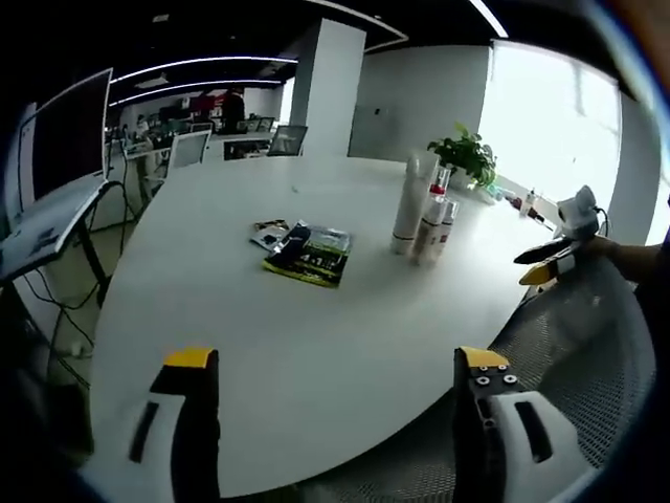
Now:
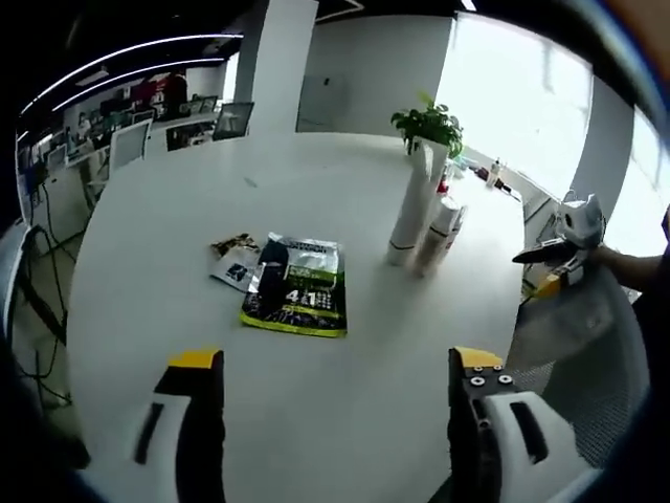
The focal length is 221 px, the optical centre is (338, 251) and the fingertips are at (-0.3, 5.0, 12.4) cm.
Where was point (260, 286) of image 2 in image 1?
[283, 249]
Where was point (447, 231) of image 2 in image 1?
[435, 221]
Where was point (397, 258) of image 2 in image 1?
[398, 247]
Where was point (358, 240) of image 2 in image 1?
[370, 234]
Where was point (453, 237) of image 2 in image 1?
[447, 231]
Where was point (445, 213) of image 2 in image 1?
[435, 206]
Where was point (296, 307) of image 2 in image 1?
[305, 264]
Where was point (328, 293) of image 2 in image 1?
[333, 261]
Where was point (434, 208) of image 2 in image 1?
[427, 204]
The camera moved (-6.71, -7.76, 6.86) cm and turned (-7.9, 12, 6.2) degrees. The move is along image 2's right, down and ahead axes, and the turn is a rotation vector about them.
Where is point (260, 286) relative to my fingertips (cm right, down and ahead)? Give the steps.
Match in image 1: (283, 249)
Lens distortion: small
With the camera's turn undone = (283, 249) rotated by (7.9, -12, -6.2) degrees = (228, 226)
Parallax in y = 226 - 286 = -60 px
Pixels from centre = 226 - 251 = -25 px
Depth = (focal length * move down - pixels from centre * move ahead) / parallax = (221 * (-7.76) - (-25) * 6.86) / (-60) = (-1714.96 - (-171.5)) / (-60) = -1543.46 / (-60) = 25.7 cm
Right of the camera: about -9.7 cm
Down from the camera: about 4.2 cm
Offset = (right, down, depth) - fingertips = (-9.7, 4.2, 25.7) - (-0.3, 5.0, 12.4) = (-9.4, -0.8, 13.3) cm
Between the fingers? no
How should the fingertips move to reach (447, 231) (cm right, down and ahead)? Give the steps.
Match in image 1: (435, 221)
Lens distortion: small
With the camera's turn undone = (435, 221) rotated by (7.9, -12, -6.2) degrees = (381, 185)
Parallax in x = 381 - 447 = -66 px
Pixels from centre = 381 - 338 = 43 px
Depth = (focal length * move right - pixels from centre * move ahead) / parallax = (221 * (-6.71) - 43 * 6.86) / (-66) = (-1482.91 - 294.98) / (-66) = -1777.89 / (-66) = 26.9 cm
Right of the camera: about 14.5 cm
Down from the camera: about -2.7 cm
Offset = (right, down, depth) - fingertips = (14.5, -2.7, 26.9) - (-0.3, 5.0, 12.4) = (14.8, -7.7, 14.5) cm
Between the fingers? no
